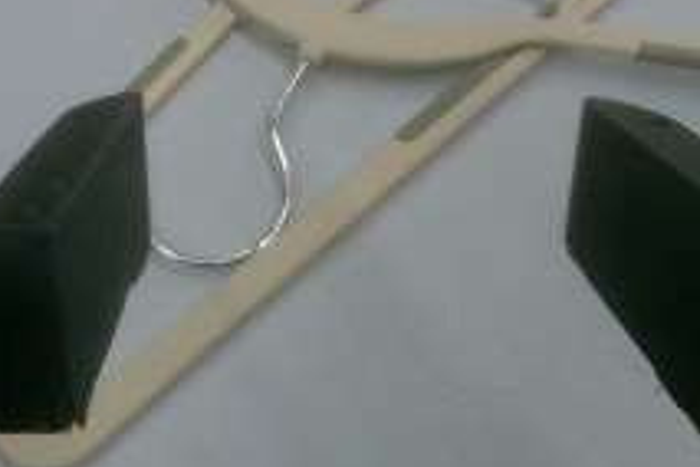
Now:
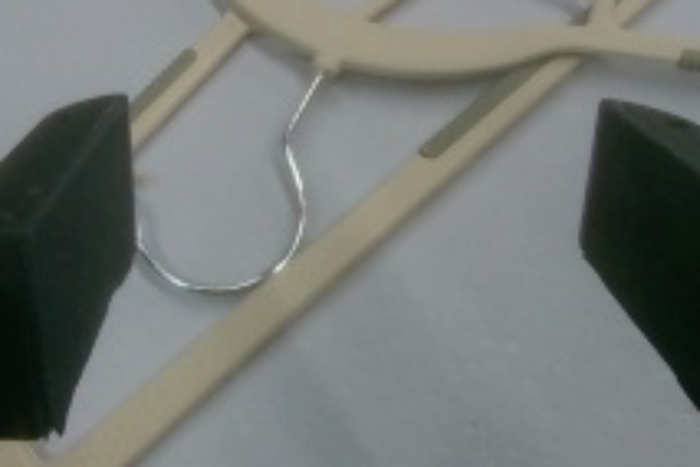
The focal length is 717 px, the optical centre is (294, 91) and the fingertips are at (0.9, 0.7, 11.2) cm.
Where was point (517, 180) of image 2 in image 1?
[487, 162]
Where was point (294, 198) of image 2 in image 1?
[280, 178]
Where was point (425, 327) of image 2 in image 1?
[400, 296]
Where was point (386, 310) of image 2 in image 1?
[364, 281]
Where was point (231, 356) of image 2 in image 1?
[222, 323]
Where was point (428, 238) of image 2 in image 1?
[404, 215]
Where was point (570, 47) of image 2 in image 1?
[537, 39]
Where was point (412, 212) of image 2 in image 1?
[389, 191]
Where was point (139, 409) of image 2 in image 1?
[138, 370]
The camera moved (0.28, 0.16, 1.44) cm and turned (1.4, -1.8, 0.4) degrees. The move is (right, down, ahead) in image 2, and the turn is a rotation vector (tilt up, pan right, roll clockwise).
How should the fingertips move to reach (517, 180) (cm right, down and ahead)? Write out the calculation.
Same point in image 1: (487, 162)
Lens distortion: small
Corrected for the turn = (487, 162) rotated by (-1.4, 1.8, -0.4) degrees = (512, 179)
Disparity in x = 512 - 517 = -5 px, too small to triangulate
Depth by eye: about 20.9 cm
Right of the camera = (x - centre x) * depth / focal length = (517 - 294) * 20.9 / 717 = 6.5 cm
Down from the camera = (y - centre y) * depth / focal length = (180 - 91) * 20.9 / 717 = 2.6 cm
From the fingertips = (right, down, depth) - fingertips = (6.5, 2.6, 20.9) - (0.9, 0.7, 11.2) = (5.6, 1.9, 9.7) cm
Would closing now pinch that exact spot? no
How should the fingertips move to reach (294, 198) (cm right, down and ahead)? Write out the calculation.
Same point in image 1: (280, 178)
Lens distortion: small
Corrected for the turn = (280, 178) rotated by (-1.4, 1.8, -0.4) degrees = (303, 196)
Disparity in x = 303 - 294 = 9 px, too small to triangulate
Depth by eye: about 20.4 cm
Right of the camera = (x - centre x) * depth / focal length = (294 - 294) * 20.4 / 717 = 0.0 cm
Down from the camera = (y - centre y) * depth / focal length = (198 - 91) * 20.4 / 717 = 3.0 cm
From the fingertips = (right, down, depth) - fingertips = (0.0, 3.0, 20.4) - (0.9, 0.7, 11.2) = (-0.9, 2.3, 9.2) cm
Would closing now pinch that exact spot? no
